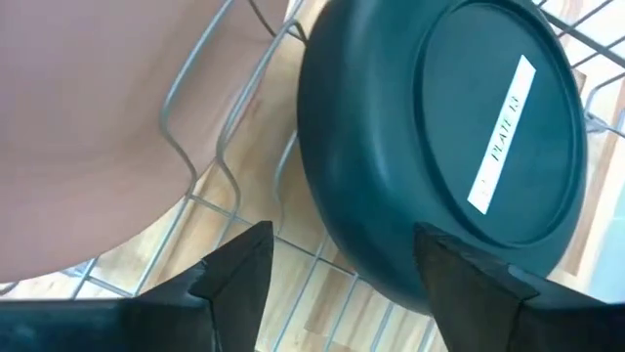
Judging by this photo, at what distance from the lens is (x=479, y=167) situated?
13.7cm

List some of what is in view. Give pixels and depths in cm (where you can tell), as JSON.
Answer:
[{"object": "salmon-pink plate", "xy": [98, 116]}, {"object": "dark teal plate", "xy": [440, 155], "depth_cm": 12.6}]

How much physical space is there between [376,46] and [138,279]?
179 mm

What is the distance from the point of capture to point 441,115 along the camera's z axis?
0.13m

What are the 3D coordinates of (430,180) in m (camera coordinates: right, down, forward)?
(0.046, 0.001, 0.126)

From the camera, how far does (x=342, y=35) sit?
0.11m

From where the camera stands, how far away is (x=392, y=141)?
11.5cm

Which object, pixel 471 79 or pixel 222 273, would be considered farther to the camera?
pixel 471 79

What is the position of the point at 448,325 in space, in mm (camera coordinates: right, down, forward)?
(35, 39, 83)

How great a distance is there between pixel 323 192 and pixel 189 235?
108mm

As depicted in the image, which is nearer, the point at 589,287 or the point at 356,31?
the point at 356,31

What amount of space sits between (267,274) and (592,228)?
0.27 metres

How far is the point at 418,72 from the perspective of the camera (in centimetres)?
12.2

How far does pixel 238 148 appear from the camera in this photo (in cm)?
20.1

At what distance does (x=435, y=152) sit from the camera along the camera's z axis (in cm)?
12.3

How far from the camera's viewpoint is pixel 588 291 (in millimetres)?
234

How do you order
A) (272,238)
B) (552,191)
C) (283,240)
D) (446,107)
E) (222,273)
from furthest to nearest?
1. (283,240)
2. (552,191)
3. (446,107)
4. (272,238)
5. (222,273)

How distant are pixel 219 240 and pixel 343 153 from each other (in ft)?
0.37
